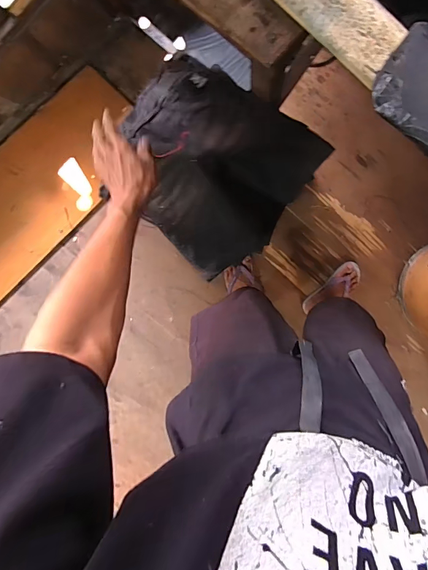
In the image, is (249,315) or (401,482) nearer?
(401,482)

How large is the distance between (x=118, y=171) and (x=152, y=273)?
93.3 centimetres

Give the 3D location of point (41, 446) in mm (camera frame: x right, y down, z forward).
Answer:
(-93, 85, 249)

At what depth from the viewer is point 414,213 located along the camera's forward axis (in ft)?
4.459

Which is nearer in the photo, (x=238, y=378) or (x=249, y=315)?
(x=238, y=378)

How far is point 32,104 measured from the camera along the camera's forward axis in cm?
133.8

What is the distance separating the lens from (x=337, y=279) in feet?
4.620

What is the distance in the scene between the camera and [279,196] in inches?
34.44

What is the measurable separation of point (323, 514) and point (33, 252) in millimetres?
1383

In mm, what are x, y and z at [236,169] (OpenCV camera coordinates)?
(53, -258, 779)

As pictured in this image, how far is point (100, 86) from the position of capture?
1328mm

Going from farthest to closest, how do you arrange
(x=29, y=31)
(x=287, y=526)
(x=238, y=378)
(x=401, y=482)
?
(x=29, y=31) → (x=238, y=378) → (x=401, y=482) → (x=287, y=526)

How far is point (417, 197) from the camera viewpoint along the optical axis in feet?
4.336

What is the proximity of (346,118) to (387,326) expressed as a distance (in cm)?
86.0

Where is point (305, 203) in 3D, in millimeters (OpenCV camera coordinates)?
(363, -328, 1389)

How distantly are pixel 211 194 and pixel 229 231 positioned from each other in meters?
0.103

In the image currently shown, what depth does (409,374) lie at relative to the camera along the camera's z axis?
1523 mm

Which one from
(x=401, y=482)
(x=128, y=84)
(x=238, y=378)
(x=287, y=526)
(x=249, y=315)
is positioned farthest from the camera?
(x=128, y=84)

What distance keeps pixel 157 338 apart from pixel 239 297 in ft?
2.313

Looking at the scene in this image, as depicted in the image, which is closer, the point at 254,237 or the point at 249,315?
the point at 249,315

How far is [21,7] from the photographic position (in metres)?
0.944

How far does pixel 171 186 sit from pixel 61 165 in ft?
2.569

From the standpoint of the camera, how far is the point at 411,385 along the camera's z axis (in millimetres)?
1539
